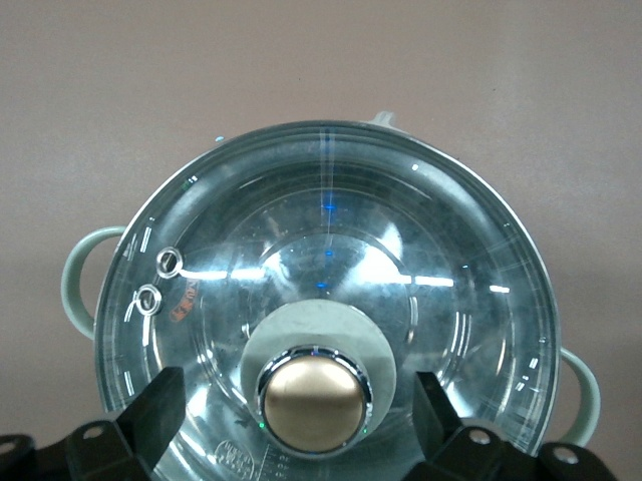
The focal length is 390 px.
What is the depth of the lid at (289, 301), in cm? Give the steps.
Physical size ≈ 22.7 cm
Edges: (99, 301), (554, 301)
Apparent size = 554 - 99 = 455 px
Depth = focal length * physical size / apparent size = 390 * 22.7 / 455 = 19.5 cm
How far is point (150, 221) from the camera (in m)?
0.199
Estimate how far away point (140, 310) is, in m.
0.209
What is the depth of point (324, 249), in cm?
21.4
